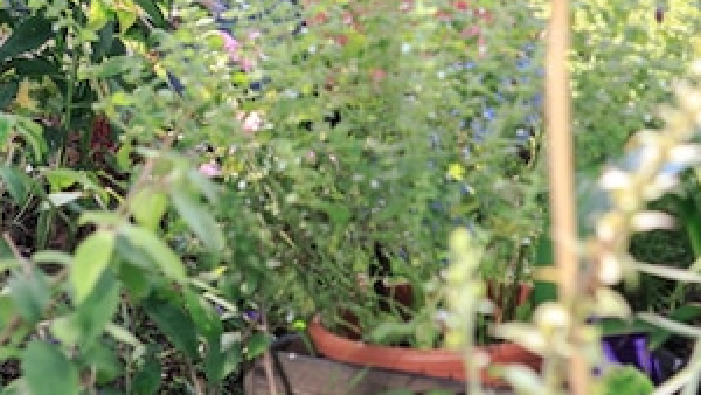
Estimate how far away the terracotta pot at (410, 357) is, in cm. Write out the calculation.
Endpoints: (311, 343), (537, 366)
Actual span: about 23.3 cm
Span in pixels = sqrt((537 - 311)^2 + (366 - 343)^2) = 227 px
Focal length: about 1880 px
Depth = focal length * actual span / span in pixels = 1880 * 23.3 / 227 = 193.0 cm
